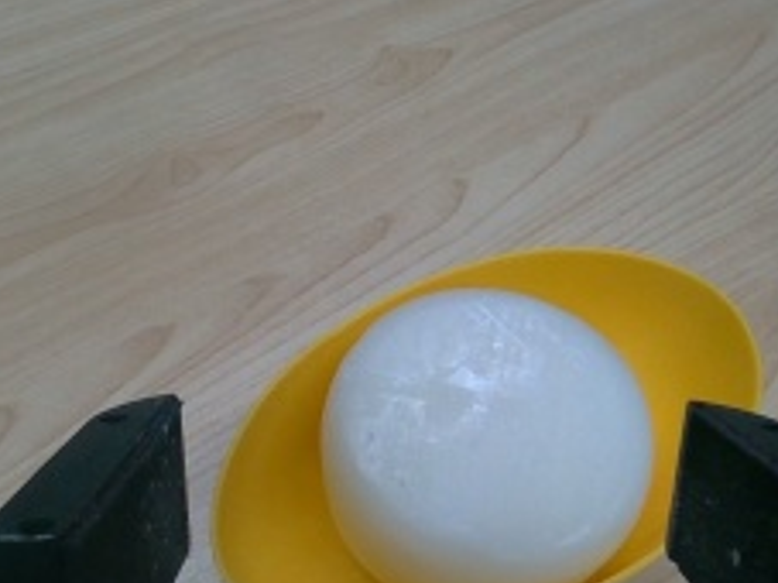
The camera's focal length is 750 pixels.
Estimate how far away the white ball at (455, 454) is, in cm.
14.3
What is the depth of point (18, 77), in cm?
28.4
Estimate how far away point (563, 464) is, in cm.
13.5
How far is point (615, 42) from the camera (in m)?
0.315
